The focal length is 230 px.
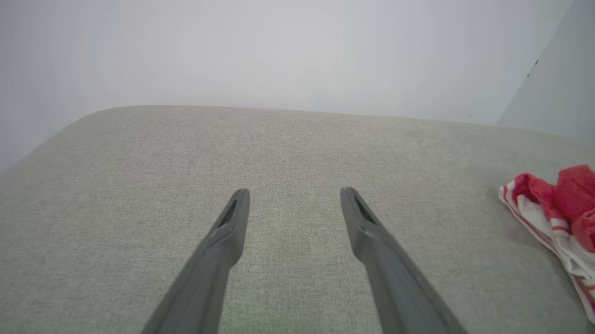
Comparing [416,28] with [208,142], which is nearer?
[208,142]

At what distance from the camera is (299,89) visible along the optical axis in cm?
57.0

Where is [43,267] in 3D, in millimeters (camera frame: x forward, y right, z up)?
(166, -196, -85)

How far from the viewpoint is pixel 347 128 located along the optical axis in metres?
0.375

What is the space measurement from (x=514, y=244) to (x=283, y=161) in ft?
0.812

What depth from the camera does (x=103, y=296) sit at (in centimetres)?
15.4

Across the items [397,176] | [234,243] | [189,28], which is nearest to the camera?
[234,243]

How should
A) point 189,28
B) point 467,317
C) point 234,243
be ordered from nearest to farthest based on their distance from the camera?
point 234,243
point 467,317
point 189,28

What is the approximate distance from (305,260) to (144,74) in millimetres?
547

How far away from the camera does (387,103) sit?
0.617 m

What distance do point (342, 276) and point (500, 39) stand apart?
715 millimetres

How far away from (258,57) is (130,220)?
0.428m

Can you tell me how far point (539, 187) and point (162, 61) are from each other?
0.652 meters

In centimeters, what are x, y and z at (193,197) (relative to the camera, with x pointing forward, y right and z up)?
(22.9, -10.3, -3.9)

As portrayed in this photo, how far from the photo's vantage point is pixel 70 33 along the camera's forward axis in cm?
44.6

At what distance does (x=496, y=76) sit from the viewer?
0.605m

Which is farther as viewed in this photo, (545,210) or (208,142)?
(208,142)

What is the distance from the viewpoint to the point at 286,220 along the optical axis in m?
0.212

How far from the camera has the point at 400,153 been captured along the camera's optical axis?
0.315 m

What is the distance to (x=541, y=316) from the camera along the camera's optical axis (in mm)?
164

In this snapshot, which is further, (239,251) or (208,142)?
(208,142)

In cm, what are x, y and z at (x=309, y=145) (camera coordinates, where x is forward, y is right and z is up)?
(31.7, 1.8, 1.8)

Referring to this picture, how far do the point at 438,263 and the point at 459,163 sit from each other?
17.4 cm
